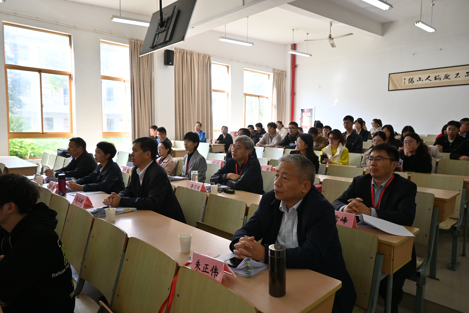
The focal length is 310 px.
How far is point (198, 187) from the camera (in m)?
3.148
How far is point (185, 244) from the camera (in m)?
1.583
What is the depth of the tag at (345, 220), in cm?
210.6
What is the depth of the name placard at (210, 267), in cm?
139.1
